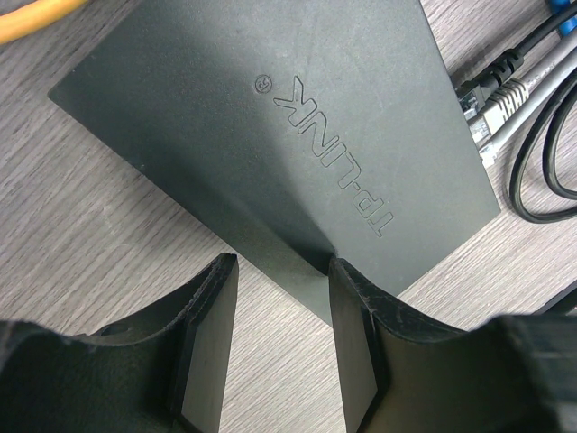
**What's the depth to the spot at (255, 168), in m? Answer in JSON.**
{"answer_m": 0.117}

**Does the spot at (535, 226) lie beyond 0.5 m of the camera? Answer in JSON.**
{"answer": false}

**How far into the scene is the spot at (212, 319), counting from the camera, in m? Answer in JSON.**
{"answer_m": 0.098}

**Can you tell if the spot at (152, 124) is closer to the camera than the spot at (252, 220)? Answer in JSON.**
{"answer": true}

**What distance is the spot at (283, 311) from the camera at, in m? Answer in JSON.**
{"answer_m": 0.193}

